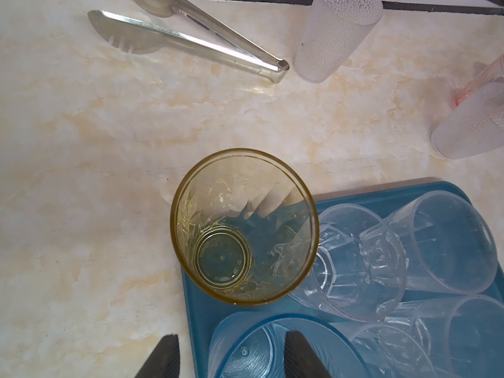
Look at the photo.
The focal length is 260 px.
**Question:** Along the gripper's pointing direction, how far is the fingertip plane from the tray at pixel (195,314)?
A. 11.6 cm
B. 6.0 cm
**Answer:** A

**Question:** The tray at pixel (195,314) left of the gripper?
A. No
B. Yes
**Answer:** B

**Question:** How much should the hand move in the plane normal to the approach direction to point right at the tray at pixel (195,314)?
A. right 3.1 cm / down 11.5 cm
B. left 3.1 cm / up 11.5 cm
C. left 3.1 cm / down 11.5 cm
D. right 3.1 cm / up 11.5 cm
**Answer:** C

